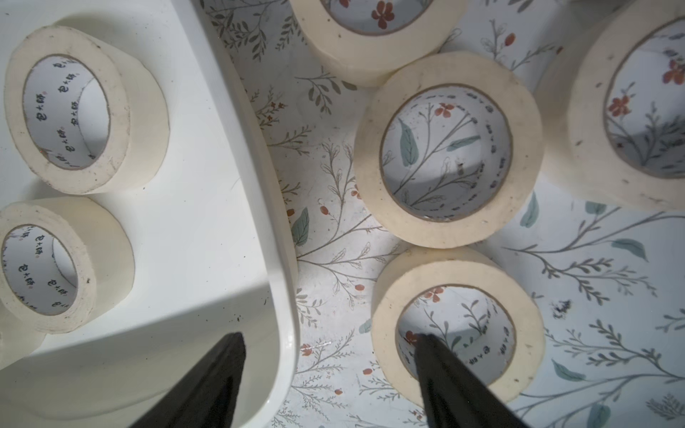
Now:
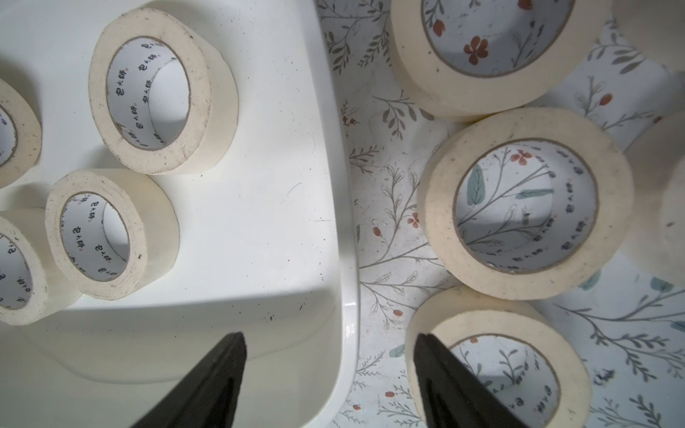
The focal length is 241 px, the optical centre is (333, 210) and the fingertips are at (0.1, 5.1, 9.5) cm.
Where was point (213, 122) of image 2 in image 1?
[137, 129]
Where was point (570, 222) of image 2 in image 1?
[495, 161]
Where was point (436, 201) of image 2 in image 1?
[364, 165]
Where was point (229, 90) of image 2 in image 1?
[153, 96]
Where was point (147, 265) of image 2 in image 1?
[97, 288]
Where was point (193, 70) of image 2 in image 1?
[106, 80]
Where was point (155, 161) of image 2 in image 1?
[86, 179]
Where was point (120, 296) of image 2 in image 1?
[76, 326]
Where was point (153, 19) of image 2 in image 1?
[58, 36]
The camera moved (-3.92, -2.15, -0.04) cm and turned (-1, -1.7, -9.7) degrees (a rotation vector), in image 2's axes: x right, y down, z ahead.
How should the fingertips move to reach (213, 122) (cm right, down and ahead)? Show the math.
Match in image 1: (137, 129)
Lens distortion: small
Corrected for the turn = (137, 129) rotated by (1, 1.7, 9.7) degrees = (164, 95)
Disparity in x = 164 - 213 = -49 px
Pixels from centre = 164 - 333 = -169 px
Depth = (focal length * move right - pixels from centre * move ahead) / disparity = (241 * (-3.92) - (-169) * (-0.04)) / (-49) = (-944.72 - 6.76) / (-49) = -951.48 / (-49) = 19.4 cm
Right of the camera ~ -9.6 cm
Down from the camera ~ -6.6 cm
Offset = (right, down, depth) - fingertips = (-9.6, -6.6, 19.4) - (0.1, 5.1, 9.5) = (-9.7, -11.7, 9.9) cm
If I closed now, would that point be between the fingertips? no
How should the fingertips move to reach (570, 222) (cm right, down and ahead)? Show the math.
Match in image 1: (495, 161)
Lens distortion: small
Corrected for the turn = (495, 161) rotated by (1, 1.7, 9.7) degrees = (513, 185)
Disparity in x = 513 - 570 = -57 px
Pixels from centre = 513 - 333 = 180 px
Depth = (focal length * move right - pixels from centre * move ahead) / disparity = (241 * (-3.92) - 180 * (-0.04)) / (-57) = (-944.72 - (-7.2)) / (-57) = -937.52 / (-57) = 16.4 cm
Right of the camera ~ 16.3 cm
Down from the camera ~ 0.8 cm
Offset = (right, down, depth) - fingertips = (16.3, 0.8, 16.4) - (0.1, 5.1, 9.5) = (16.2, -4.3, 6.9) cm
If I closed now, would that point be between the fingertips? no
